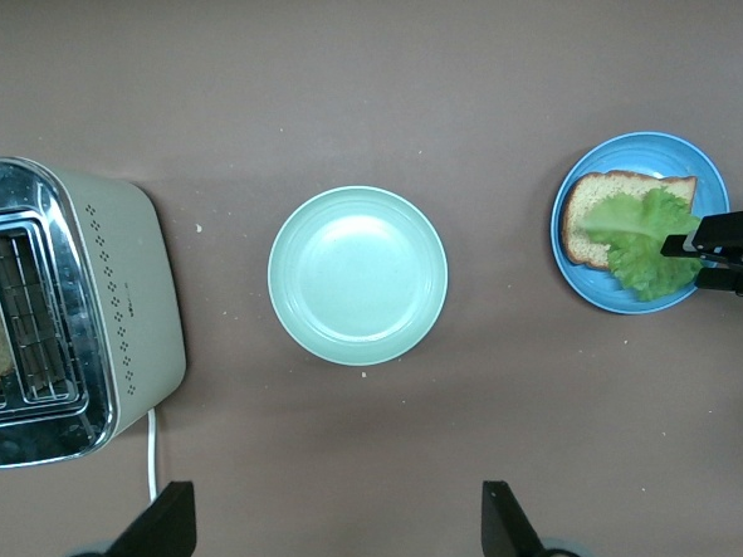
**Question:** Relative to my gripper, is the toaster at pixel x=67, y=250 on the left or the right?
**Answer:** left

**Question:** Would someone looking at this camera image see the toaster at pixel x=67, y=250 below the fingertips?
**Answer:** No.

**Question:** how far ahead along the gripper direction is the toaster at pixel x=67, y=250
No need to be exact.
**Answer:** Estimated 22 centimeters.

